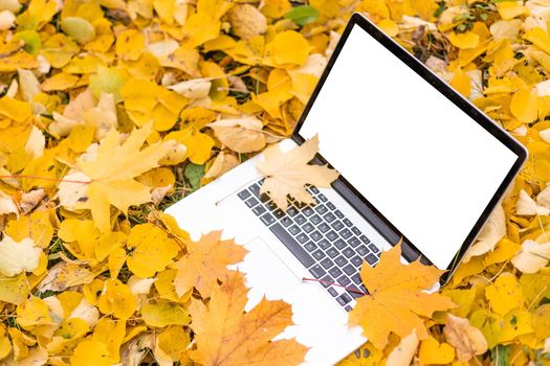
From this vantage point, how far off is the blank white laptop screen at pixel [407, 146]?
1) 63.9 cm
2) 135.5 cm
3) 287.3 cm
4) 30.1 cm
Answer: 2)
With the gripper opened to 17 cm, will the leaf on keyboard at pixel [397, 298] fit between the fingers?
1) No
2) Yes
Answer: 2)
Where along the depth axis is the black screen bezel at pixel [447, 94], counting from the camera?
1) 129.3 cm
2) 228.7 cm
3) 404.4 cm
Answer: 1)
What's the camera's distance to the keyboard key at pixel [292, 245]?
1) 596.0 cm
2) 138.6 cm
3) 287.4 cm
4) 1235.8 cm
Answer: 2)
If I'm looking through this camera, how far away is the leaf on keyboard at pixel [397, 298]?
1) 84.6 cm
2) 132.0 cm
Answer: 2)
